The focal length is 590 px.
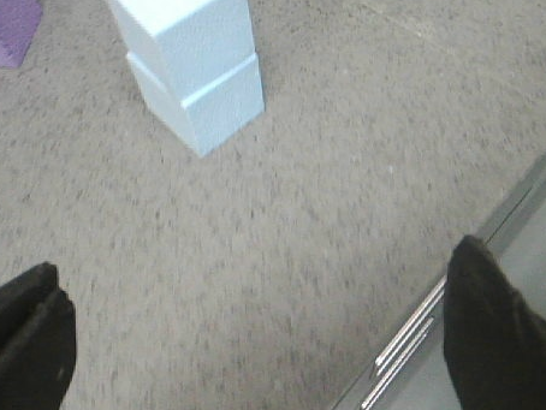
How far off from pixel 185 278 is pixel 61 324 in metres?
0.27

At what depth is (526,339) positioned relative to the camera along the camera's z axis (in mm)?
84

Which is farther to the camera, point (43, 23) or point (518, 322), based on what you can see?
point (43, 23)

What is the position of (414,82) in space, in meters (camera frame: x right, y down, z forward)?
(0.101, -0.088, 0.418)

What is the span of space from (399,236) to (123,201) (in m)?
0.18

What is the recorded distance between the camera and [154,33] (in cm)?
29.9

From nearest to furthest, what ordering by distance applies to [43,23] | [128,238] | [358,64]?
[128,238], [358,64], [43,23]

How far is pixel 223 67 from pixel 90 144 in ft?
0.40

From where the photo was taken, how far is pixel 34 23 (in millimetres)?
465

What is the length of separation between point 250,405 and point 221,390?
0.02 meters

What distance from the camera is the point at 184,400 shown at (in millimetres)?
328

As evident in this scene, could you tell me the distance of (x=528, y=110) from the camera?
15.78 inches

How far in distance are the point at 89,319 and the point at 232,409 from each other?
101 millimetres

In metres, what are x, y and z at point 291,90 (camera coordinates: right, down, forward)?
(0.013, -0.083, 0.423)

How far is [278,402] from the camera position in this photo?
1.064 feet

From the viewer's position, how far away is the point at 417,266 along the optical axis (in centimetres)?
35.4

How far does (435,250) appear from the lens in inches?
14.11

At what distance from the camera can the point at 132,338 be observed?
347 millimetres

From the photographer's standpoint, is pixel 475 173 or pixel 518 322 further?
pixel 475 173

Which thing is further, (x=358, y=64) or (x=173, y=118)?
(x=358, y=64)

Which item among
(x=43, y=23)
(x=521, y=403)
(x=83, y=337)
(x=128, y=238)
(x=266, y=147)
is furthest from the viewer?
(x=43, y=23)

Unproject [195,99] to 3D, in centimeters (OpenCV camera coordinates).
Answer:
(-4.7, -6.4, 35.2)

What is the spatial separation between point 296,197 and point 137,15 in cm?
14.9
